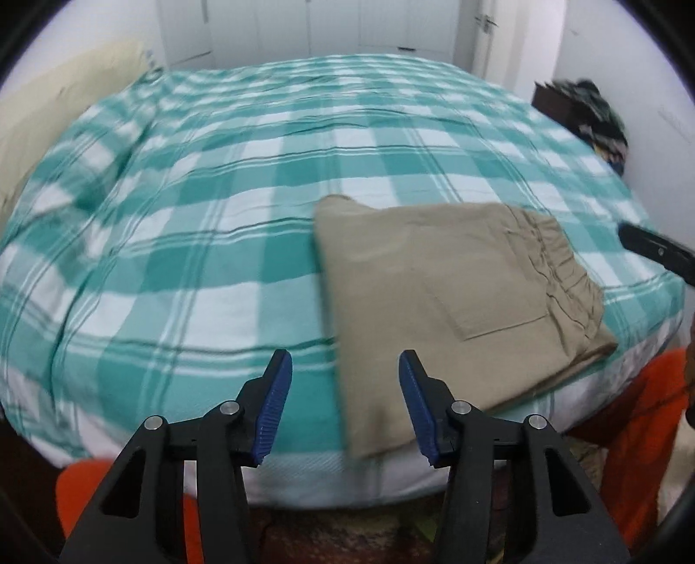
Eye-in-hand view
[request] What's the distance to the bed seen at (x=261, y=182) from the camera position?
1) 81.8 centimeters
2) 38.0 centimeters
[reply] 2
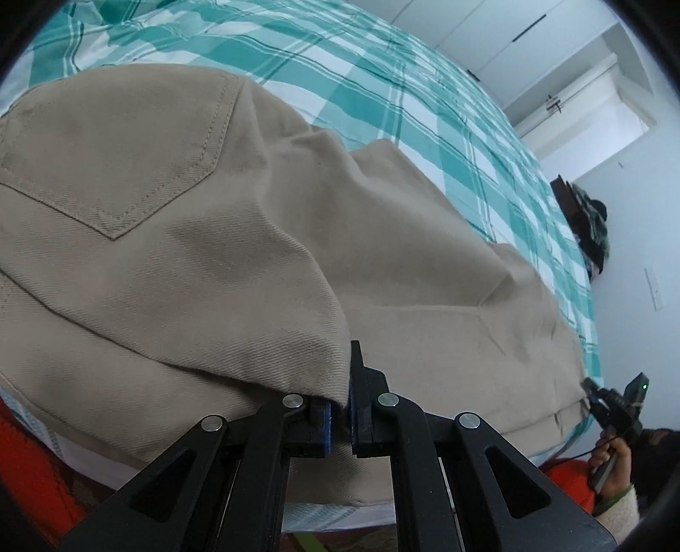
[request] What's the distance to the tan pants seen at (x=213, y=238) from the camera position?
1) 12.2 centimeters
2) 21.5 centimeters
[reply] 1
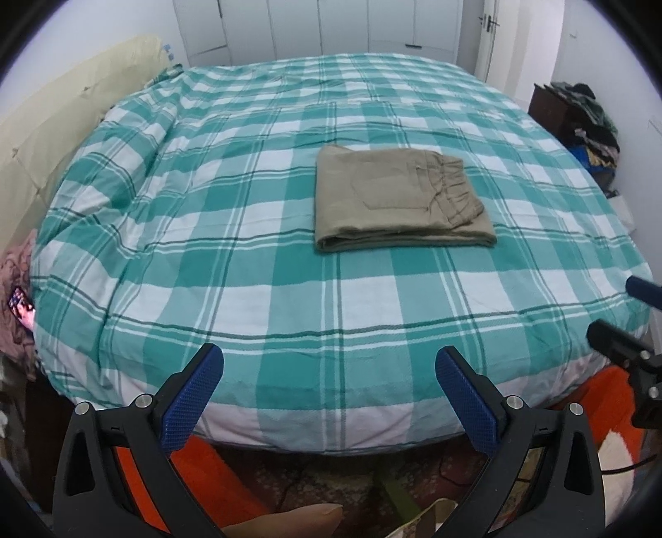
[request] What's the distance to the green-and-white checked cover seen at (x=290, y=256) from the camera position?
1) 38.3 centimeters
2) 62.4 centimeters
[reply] 1
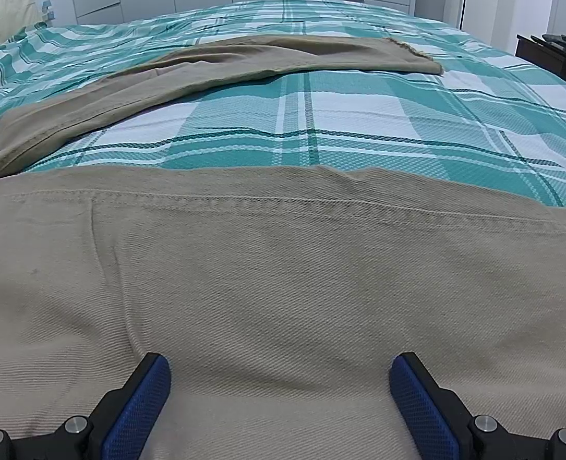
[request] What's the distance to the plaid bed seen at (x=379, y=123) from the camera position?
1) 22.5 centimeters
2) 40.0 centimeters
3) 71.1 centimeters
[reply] 1
